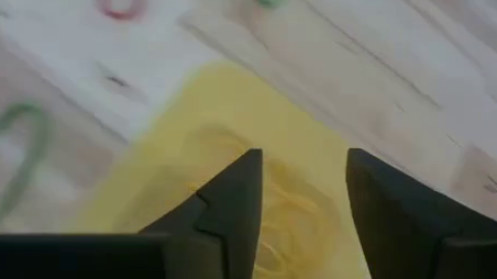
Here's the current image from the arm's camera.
- sideways alignment to the yellow translucent bin at (228, 115) (millimeters): left 38
- end effector advance needed to reach the yellow translucent bin at (228, 115) (millimeters): 107
